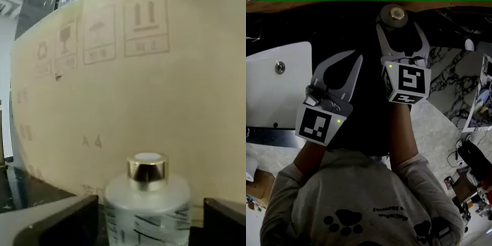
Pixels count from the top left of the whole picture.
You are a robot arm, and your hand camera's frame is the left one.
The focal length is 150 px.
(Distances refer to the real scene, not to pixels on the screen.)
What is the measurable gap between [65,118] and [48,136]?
62 millimetres

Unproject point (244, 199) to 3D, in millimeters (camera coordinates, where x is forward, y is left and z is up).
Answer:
(122, -130, -85)

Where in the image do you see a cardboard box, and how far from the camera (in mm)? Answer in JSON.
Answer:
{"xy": [154, 63], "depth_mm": 145}

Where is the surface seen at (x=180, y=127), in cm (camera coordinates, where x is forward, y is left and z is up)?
(14.4, -5.7, -0.4)

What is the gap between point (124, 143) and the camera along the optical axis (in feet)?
0.587

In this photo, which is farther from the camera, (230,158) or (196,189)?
(196,189)

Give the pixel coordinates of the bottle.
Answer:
(146, 221)

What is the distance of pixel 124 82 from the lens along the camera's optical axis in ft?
0.539

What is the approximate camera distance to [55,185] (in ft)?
0.908

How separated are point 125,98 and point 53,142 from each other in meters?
0.158

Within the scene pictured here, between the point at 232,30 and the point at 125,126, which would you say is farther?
the point at 125,126

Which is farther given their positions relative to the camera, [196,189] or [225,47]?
[196,189]

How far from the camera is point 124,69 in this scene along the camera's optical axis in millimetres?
162

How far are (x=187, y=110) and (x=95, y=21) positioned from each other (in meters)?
0.153

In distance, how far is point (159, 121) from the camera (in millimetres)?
153

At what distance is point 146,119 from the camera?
0.524ft

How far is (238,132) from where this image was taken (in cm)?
11.8

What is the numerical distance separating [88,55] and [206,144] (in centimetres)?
17.1

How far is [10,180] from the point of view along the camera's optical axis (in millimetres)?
289
